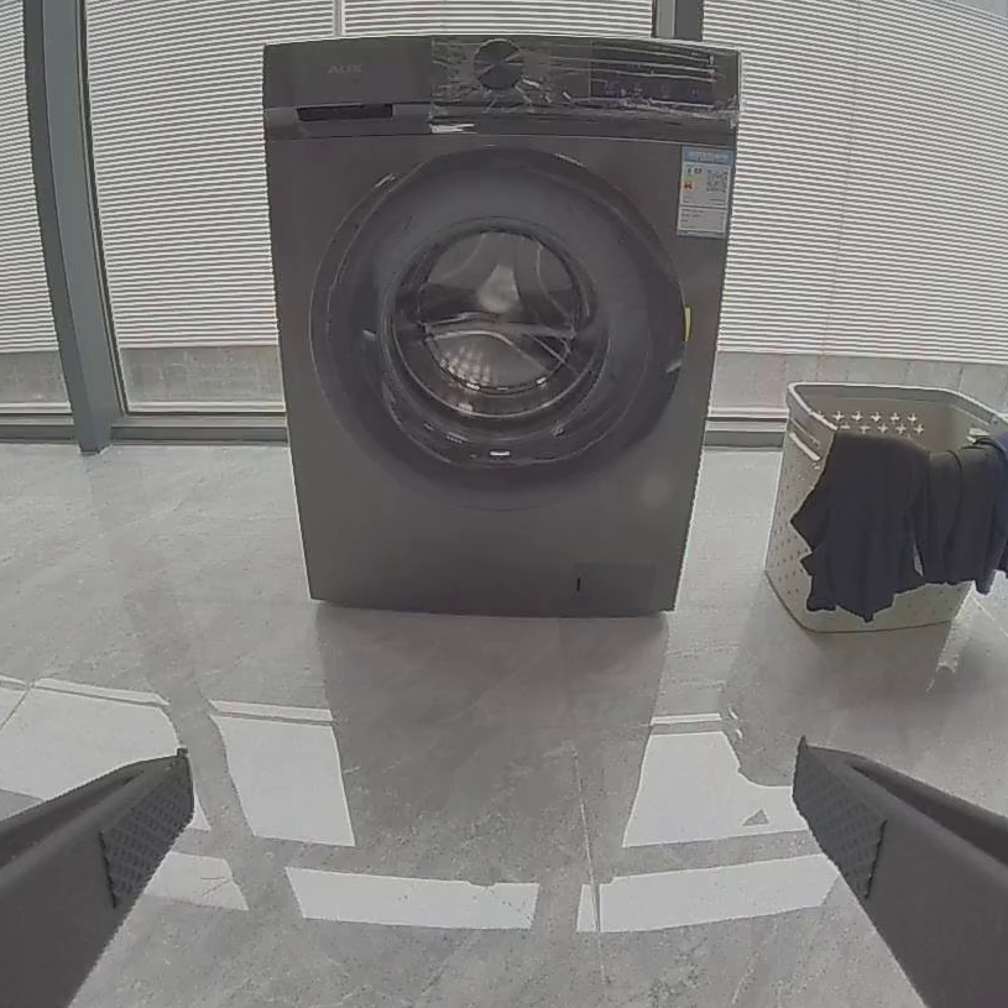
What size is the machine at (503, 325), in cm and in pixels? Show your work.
Real size ≈ 58.2 cm
Edge pixels: (279, 322), (716, 328)
Apparent size = √((716 - 279)² + (328 - 322)²) = 437 px
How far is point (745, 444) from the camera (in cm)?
165.9
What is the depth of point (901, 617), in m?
0.935
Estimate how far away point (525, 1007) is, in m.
0.474
